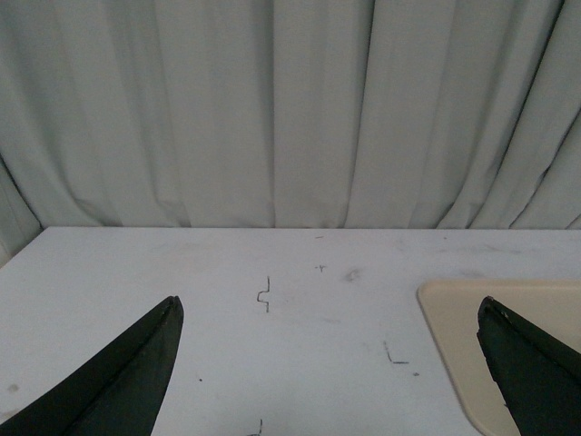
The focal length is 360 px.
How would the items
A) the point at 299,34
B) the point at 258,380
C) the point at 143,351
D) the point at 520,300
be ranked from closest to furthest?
1. the point at 143,351
2. the point at 258,380
3. the point at 299,34
4. the point at 520,300

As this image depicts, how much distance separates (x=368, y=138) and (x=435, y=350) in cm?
28.5

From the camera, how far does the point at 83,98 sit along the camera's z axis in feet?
1.548

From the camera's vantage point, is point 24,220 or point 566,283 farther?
point 24,220

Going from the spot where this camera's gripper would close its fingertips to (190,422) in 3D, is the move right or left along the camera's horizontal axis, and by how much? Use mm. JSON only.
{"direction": "left", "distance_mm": 102}

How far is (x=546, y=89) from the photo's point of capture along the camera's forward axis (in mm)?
466

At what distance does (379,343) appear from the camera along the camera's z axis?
0.413 m

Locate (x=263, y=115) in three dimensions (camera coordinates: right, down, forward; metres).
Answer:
(-0.036, -0.147, 0.497)

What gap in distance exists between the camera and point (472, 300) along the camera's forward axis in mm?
474

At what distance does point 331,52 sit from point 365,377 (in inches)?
14.87

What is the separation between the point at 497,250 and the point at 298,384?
40.5cm

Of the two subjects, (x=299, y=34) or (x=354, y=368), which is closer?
(x=354, y=368)

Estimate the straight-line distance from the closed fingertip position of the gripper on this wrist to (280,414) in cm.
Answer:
28.8

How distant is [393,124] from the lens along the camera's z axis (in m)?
0.497

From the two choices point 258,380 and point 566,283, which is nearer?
point 258,380

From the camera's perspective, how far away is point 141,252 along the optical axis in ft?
1.873

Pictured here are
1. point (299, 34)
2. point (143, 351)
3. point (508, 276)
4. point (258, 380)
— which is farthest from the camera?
point (508, 276)

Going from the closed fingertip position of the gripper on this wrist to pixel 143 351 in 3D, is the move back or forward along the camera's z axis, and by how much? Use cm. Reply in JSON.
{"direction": "back", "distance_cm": 2.4}

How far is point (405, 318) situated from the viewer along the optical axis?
44.8 centimetres

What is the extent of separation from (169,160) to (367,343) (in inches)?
14.80

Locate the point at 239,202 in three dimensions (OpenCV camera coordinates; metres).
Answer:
(-0.082, -0.034, 0.583)

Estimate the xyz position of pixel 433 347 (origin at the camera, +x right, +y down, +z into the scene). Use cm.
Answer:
(16.2, 14.0, 40.8)

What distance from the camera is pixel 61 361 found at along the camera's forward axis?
393mm

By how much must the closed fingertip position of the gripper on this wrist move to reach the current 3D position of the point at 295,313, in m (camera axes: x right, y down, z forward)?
(-0.002, 0.092, 0.353)

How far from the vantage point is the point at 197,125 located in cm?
49.7

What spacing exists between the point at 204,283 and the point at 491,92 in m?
0.471

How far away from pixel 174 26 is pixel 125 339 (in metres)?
0.443
